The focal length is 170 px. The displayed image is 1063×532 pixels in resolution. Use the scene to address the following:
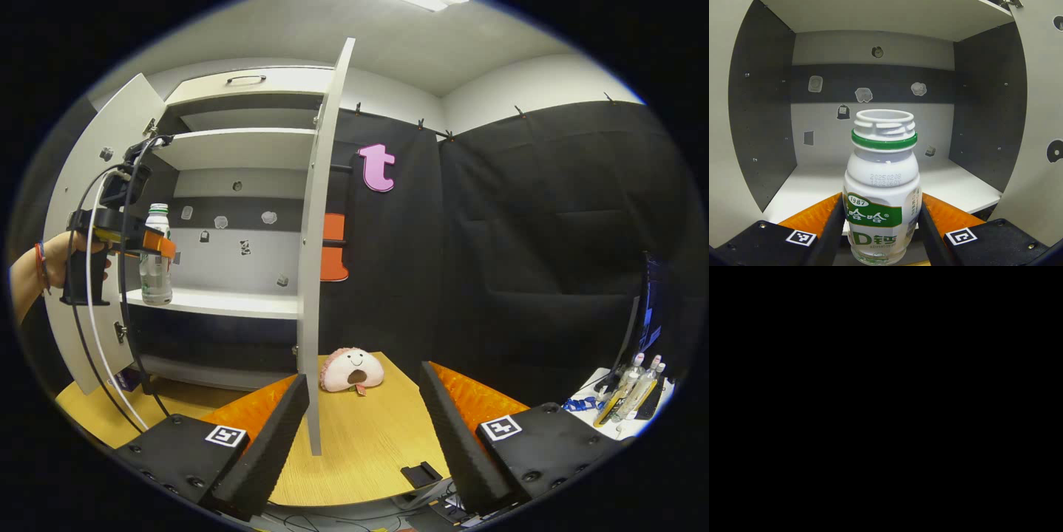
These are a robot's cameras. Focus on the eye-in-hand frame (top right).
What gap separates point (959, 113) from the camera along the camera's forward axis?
1.545 ft

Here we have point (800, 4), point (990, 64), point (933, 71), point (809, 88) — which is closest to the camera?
point (800, 4)

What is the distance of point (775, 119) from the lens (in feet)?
1.001

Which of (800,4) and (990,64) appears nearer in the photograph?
(800,4)

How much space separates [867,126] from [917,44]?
458mm

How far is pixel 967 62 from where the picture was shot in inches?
15.47

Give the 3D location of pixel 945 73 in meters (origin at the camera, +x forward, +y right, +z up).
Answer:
(0.458, 0.190, 0.208)

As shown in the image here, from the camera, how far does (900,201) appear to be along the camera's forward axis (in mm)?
89

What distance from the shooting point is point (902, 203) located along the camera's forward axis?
0.091m

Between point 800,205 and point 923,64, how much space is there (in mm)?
513

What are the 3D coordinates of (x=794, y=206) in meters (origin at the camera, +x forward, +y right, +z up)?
(0.256, -0.175, -0.168)

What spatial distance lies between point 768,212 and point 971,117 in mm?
542

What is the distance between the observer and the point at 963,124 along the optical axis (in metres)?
0.453

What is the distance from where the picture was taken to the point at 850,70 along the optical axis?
1.323 ft

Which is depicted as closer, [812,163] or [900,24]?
[900,24]

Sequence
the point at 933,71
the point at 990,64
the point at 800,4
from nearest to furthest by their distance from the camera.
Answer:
the point at 800,4 → the point at 990,64 → the point at 933,71

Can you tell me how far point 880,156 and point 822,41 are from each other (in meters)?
0.443

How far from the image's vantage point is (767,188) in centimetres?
24.6

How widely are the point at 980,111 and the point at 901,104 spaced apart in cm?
21.9

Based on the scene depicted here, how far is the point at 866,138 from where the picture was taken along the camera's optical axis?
0.086 m

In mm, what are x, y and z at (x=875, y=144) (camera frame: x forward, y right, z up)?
(84, -5, -7)

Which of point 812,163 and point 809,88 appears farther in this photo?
point 812,163

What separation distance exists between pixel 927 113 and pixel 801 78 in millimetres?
381
